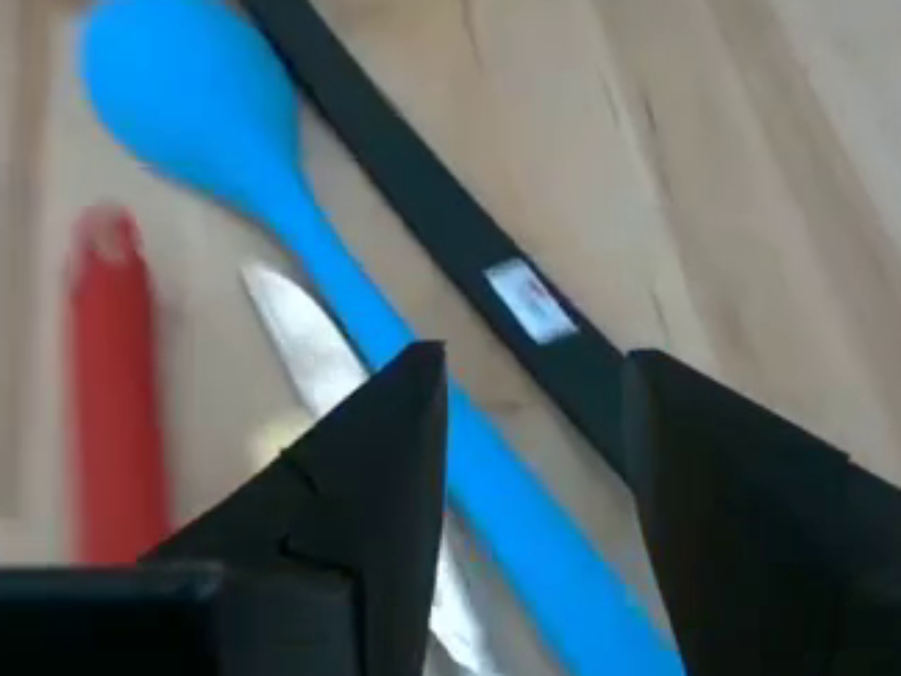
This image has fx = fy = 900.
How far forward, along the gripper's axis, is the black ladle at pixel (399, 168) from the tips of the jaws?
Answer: Close to 15.5 centimeters.
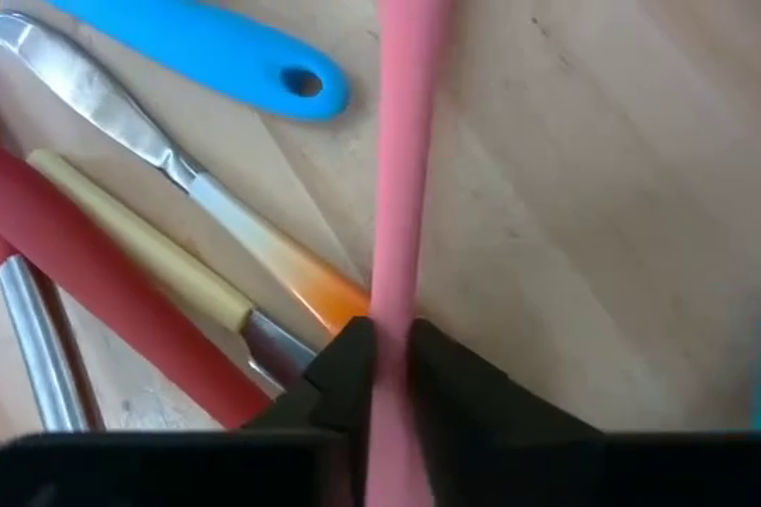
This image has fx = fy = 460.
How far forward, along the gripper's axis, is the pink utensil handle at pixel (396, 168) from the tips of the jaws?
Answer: Close to 2.3 centimeters.
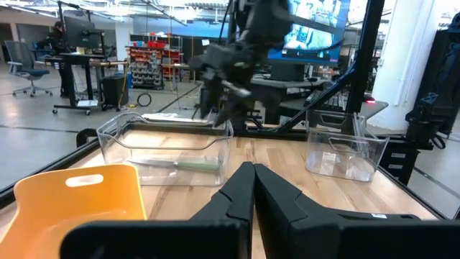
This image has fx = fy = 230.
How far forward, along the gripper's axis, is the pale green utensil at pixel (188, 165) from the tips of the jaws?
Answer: Close to 28.8 centimeters.
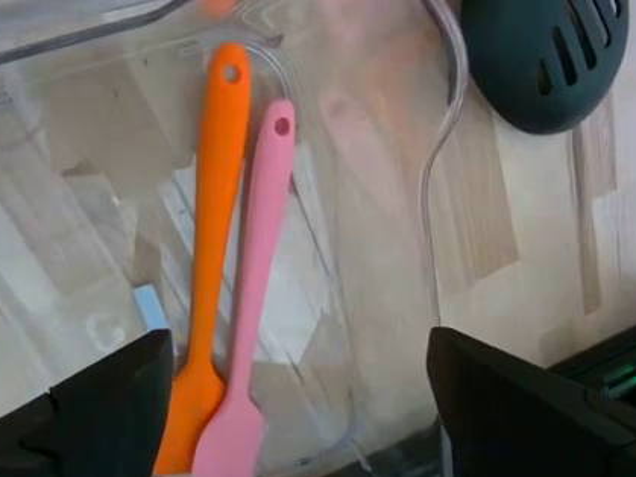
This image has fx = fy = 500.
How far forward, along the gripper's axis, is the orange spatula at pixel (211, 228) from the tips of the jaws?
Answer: Close to 10.7 centimeters.
